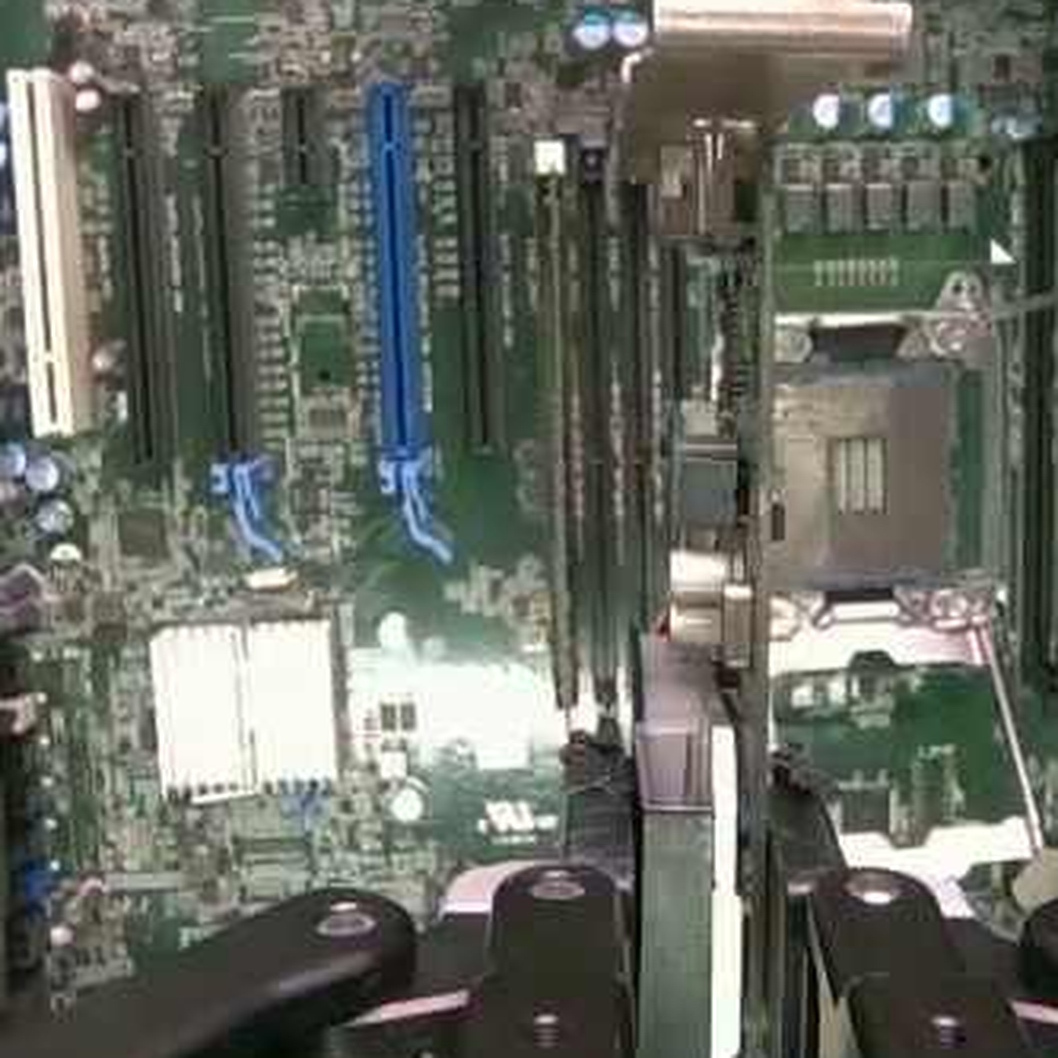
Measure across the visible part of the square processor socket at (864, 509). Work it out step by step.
Actual span ≈ 5.7 cm
Opposite edges: (863, 587), (867, 368)
Apparent span = sqrt((867 - 863)^2 + (587 - 368)^2) = 219 px
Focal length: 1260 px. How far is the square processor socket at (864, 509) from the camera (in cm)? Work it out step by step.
Distance from the camera = focal length * actual span / apparent span = 1260 * 5.7 / 219 = 32.8 cm
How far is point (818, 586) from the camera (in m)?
0.325
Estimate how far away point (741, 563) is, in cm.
14.6
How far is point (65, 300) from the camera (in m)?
0.294
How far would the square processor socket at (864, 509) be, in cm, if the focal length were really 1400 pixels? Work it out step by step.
Distance from the camera = focal length * actual span / apparent span = 1400 * 5.7 / 219 = 36.4 cm
